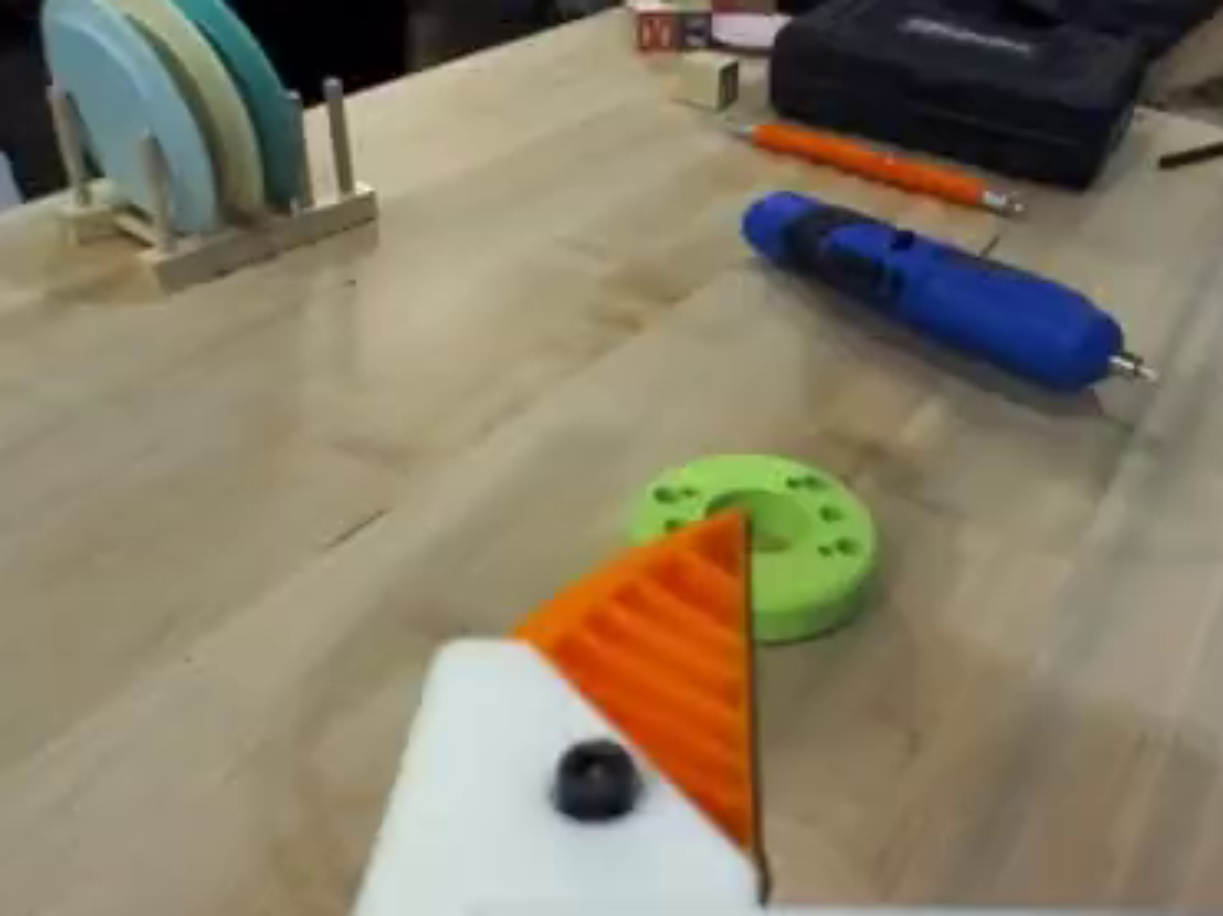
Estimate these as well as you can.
Give me the longest visible dimension of the blue screwdriver. A rough figure will do.
Answer: 9 inches
What's the camera depth reading for the green disc near [812, 528]? A rough figure will do.
Answer: 17 inches
Check whether the width of the blue screwdriver is under 0.83 inches.
Answer: no
